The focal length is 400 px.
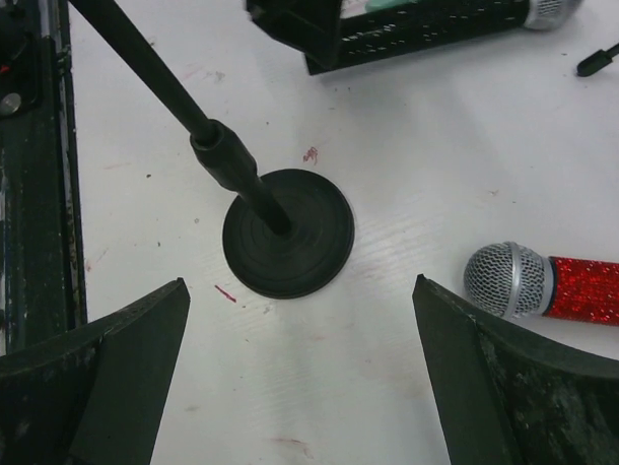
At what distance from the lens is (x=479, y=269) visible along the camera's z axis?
0.251 metres

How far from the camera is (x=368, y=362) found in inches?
11.23

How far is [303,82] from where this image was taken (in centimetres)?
38.3

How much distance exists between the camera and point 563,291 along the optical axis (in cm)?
23.5

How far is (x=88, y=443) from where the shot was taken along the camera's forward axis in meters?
0.085

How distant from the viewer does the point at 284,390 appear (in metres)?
0.292

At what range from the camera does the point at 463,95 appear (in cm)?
33.9

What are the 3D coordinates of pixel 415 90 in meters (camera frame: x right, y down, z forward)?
(0.094, -0.125, 0.352)

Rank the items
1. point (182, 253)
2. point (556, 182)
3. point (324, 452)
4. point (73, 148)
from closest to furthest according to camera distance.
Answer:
point (324, 452) < point (556, 182) < point (182, 253) < point (73, 148)

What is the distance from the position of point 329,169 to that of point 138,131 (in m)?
0.210

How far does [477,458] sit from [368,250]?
0.225 meters

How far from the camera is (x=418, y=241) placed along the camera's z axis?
0.306m

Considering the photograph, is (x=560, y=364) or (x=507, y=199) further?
(x=507, y=199)

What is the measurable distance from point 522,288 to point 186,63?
389mm

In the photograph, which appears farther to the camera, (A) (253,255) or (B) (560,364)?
(A) (253,255)

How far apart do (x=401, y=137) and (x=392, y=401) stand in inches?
8.28

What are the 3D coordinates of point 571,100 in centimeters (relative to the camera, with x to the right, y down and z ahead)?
(21.2, -10.7, 31.5)

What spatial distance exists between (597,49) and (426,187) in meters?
0.185

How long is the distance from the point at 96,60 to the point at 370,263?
0.400 m

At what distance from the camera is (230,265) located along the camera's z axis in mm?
326

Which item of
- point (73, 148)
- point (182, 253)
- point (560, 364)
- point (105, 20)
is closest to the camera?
point (560, 364)

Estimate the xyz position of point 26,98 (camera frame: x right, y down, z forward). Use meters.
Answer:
(-0.324, -0.153, 0.459)

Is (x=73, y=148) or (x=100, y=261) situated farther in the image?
(x=73, y=148)
